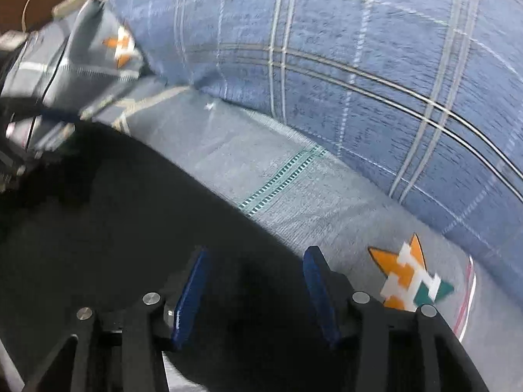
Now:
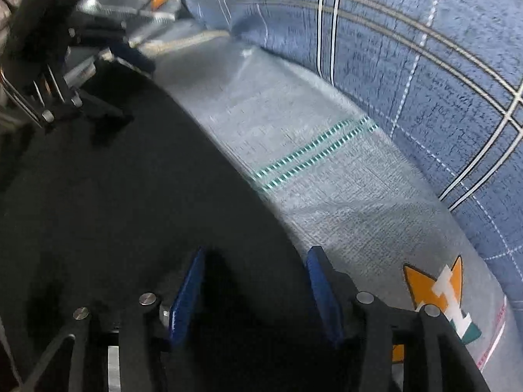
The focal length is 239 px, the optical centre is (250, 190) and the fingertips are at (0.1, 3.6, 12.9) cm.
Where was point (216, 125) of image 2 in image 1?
[199, 170]
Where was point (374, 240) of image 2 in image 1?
[340, 235]
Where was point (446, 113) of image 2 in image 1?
[378, 130]
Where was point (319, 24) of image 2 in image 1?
[271, 77]
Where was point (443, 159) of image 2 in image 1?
[383, 165]
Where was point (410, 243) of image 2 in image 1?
[370, 232]
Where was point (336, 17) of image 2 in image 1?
[284, 70]
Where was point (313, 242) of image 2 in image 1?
[295, 245]
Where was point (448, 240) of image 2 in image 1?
[402, 224]
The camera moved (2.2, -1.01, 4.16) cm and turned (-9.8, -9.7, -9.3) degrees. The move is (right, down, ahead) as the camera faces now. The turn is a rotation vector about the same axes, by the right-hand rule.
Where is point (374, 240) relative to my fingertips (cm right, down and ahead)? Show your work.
Same point in image 1: (340, 235)
Lens distortion: significant, but it mostly cancels in the depth
Corrected for the turn = (340, 235) rotated by (9.8, 9.7, 9.3) degrees = (381, 214)
Parallax in y = 214 - 240 = -26 px
Pixels from centre = 214 - 190 = 24 px
Depth = (focal length * move down - pixels from centre * move ahead) / parallax = (239 * (-1.01) - 24 * 4.16) / (-26) = (-241.39 - 99.84) / (-26) = -341.23 / (-26) = 13.1 cm
Right of the camera: about 7.7 cm
Down from the camera: about 3.1 cm
From the fingertips = (right, down, depth) - fingertips = (7.7, 3.1, 13.1) - (0.1, 3.6, 12.9) = (7.6, -0.5, 0.2) cm
Would the fingertips close on that exact spot? no
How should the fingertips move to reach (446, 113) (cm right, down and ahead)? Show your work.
Same point in image 1: (378, 130)
Lens distortion: too large to triangulate
Estimated depth: about 11.4 cm
Right of the camera: about 13.3 cm
Down from the camera: about -5.2 cm
From the fingertips = (right, down, depth) - fingertips = (13.3, -5.2, 11.4) - (0.1, 3.6, 12.9) = (13.2, -8.8, -1.5) cm
Would the fingertips close on that exact spot? no
